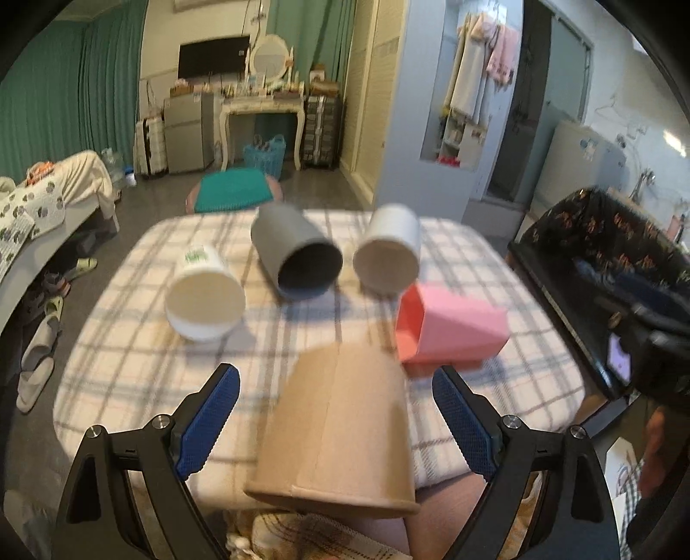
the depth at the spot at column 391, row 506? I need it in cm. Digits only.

8.0

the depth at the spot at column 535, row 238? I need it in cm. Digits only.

69.8

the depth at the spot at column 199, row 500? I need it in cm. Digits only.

12.3

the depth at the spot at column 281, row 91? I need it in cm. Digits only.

175.7

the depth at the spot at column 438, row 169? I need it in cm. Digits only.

128.7

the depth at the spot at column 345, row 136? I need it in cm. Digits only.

212.3

